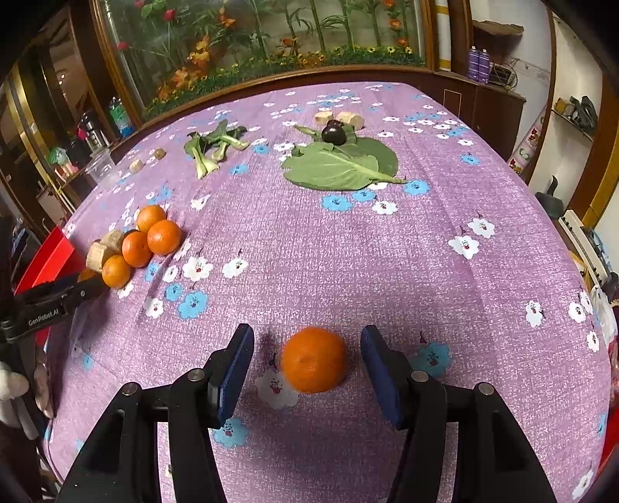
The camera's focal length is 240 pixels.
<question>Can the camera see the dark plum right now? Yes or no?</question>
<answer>Yes</answer>
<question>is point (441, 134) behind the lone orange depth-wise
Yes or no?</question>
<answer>Yes</answer>
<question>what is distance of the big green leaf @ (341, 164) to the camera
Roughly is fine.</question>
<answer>~22 cm</answer>
